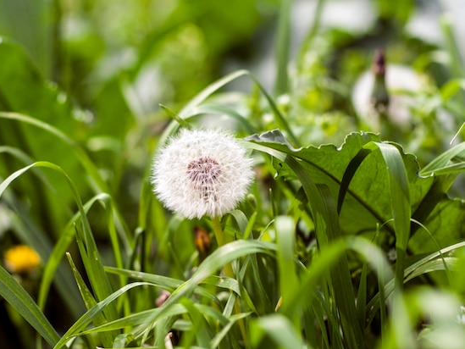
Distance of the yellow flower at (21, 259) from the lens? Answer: The camera is 22.4 inches from the yellow flower at (21, 259).
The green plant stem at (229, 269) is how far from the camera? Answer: Maybe 14.2 inches.
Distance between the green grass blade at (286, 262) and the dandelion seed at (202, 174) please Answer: Just about 2.9 inches.
